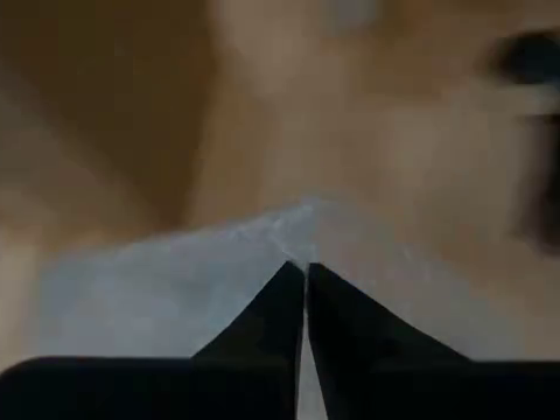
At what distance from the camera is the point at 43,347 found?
0.34 meters

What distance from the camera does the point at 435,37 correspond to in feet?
1.50

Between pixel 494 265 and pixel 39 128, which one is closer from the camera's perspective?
pixel 494 265

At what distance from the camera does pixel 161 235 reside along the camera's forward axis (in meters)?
0.38

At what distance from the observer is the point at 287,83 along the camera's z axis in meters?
0.45

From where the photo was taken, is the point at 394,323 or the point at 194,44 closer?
the point at 394,323

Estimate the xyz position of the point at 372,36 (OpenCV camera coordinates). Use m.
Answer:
(0.112, -0.211, 0.464)

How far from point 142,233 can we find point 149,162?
8.2 centimetres

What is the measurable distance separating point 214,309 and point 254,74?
27.7 cm

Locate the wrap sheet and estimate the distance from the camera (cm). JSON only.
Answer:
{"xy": [159, 296], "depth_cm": 35.9}

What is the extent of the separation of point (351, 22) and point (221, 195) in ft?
0.85

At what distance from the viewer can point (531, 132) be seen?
409mm

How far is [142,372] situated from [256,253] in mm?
340

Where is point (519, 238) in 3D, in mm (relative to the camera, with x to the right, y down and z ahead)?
(231, 28, 369)

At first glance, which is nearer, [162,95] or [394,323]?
[394,323]

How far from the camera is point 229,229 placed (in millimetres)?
383

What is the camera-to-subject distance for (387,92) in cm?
43.4

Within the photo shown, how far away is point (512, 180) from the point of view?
39.0 centimetres
